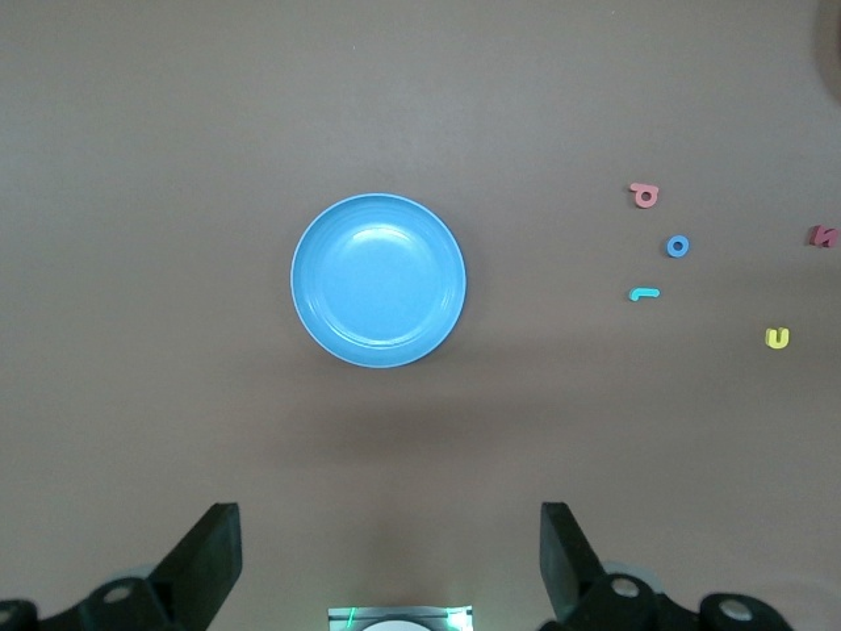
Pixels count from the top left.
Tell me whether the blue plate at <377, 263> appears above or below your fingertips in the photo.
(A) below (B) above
B
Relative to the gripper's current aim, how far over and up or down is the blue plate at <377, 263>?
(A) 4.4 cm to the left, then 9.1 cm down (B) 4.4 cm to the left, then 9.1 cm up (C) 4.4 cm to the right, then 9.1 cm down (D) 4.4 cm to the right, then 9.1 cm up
B
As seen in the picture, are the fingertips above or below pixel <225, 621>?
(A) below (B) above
B
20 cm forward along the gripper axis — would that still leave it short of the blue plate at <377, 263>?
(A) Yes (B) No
A
